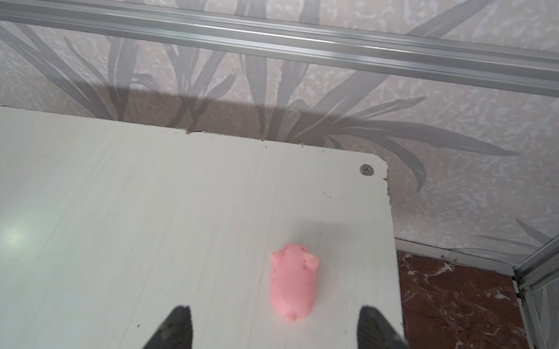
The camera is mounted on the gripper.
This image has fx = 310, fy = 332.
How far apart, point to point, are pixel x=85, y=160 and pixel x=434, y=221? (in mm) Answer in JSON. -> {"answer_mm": 564}
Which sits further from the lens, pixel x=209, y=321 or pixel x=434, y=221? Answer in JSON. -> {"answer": "pixel x=434, y=221"}
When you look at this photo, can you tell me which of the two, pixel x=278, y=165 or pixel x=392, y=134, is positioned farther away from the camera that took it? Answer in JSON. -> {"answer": "pixel x=392, y=134"}
